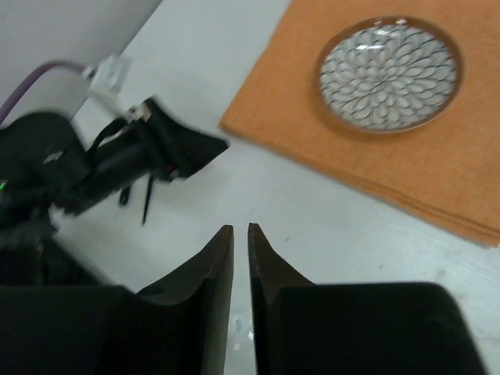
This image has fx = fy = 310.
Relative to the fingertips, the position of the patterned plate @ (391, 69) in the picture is higher.
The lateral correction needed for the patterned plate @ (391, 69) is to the right.
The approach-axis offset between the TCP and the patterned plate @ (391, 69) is 0.36 m.
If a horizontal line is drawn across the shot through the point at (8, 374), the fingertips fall above it.
